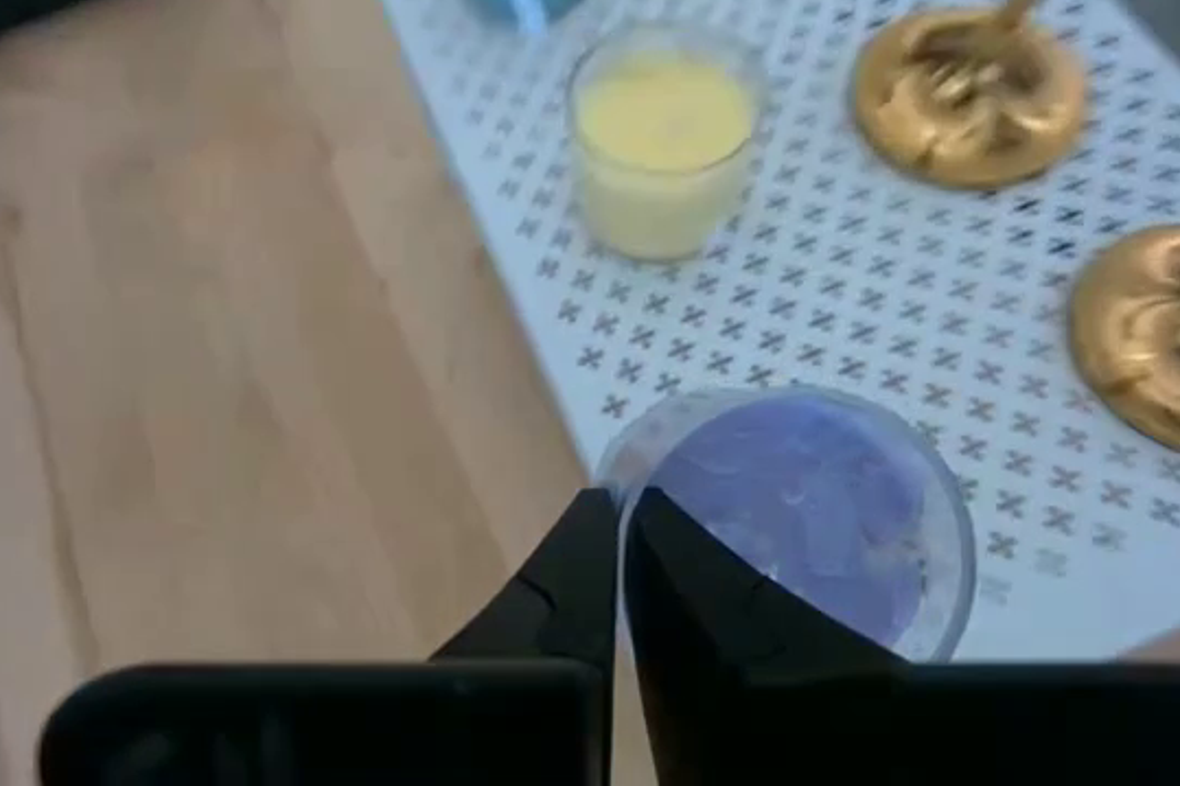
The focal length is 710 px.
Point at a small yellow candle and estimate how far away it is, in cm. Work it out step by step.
Location: (664, 103)
Edges: (576, 144), (749, 144)
Apparent size = 749 − 576 = 173 px
Real size ≈ 4.2 cm
Depth = focal length × real size / apparent size = 710 × 4.2 / 173 = 17.2 cm
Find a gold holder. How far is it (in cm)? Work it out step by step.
Location: (970, 84)
Edges: (857, 116), (1084, 80)
Apparent size = √((1084 − 857)² + (116 − 80)²) = 230 px
Real size ≈ 6.6 cm
Depth = focal length × real size / apparent size = 710 × 6.6 / 230 = 20.4 cm
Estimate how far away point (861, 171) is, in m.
0.214
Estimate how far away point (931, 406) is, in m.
0.186
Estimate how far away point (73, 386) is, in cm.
37.1
